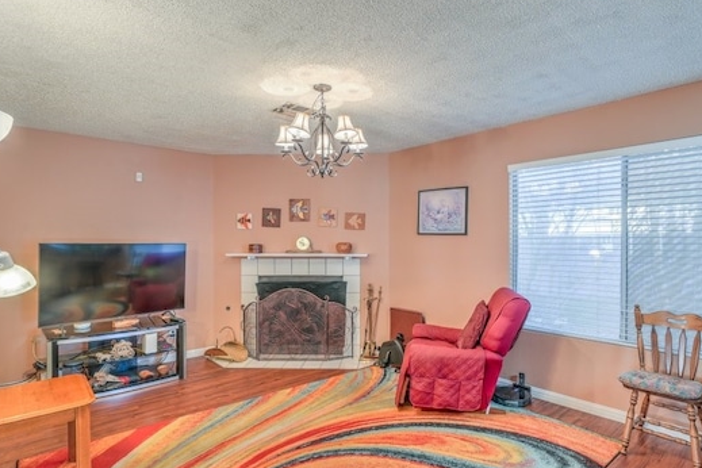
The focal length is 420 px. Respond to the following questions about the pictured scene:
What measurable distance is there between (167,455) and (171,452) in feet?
0.12

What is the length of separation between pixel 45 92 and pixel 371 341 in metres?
3.86

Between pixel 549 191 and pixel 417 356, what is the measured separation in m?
1.86

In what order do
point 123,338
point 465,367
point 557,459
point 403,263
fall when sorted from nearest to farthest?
point 557,459 → point 465,367 → point 123,338 → point 403,263

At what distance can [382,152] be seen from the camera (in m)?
5.06

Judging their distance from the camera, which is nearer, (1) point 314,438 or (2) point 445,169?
(1) point 314,438

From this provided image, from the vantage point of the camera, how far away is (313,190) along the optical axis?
17.0 feet

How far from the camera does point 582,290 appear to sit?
11.2 feet

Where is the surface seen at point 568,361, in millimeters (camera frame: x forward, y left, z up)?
(3446, -1848, -1085)

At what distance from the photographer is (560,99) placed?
10.4 feet

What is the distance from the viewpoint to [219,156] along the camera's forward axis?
5209 millimetres

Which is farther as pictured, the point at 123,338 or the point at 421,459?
the point at 123,338

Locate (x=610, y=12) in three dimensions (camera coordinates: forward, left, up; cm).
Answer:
(198, -123, 105)

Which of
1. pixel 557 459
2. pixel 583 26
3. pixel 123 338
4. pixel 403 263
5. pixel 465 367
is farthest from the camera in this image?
pixel 403 263

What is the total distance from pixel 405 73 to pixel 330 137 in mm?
661

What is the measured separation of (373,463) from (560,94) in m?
2.85

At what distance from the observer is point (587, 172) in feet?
11.1

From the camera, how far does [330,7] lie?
6.51ft

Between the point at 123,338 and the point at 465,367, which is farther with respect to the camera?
the point at 123,338

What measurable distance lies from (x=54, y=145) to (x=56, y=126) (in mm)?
267

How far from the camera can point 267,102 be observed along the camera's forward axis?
3259 mm

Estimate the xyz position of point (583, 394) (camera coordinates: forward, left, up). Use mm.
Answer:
(3338, -1921, -1324)

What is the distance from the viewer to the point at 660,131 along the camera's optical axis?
2962mm
